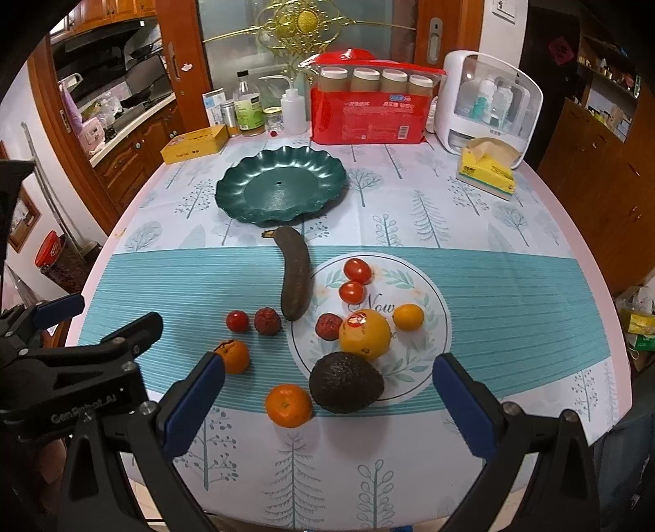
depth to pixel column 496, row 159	0.40 m
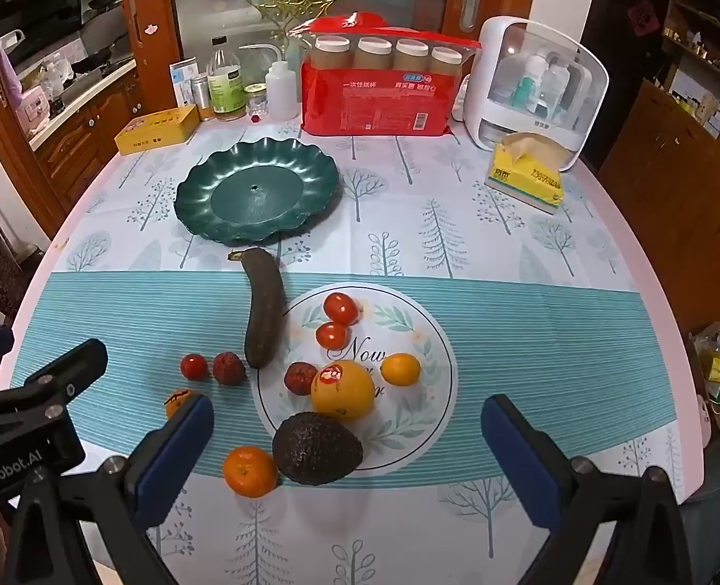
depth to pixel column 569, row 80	0.44 m
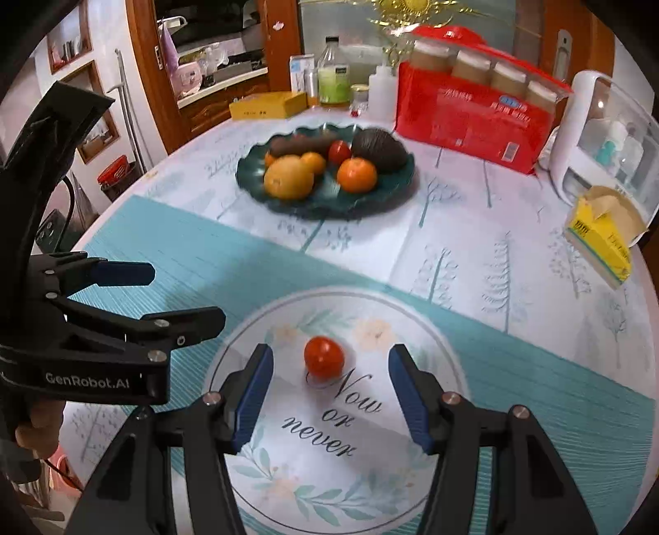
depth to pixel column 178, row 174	0.37 m
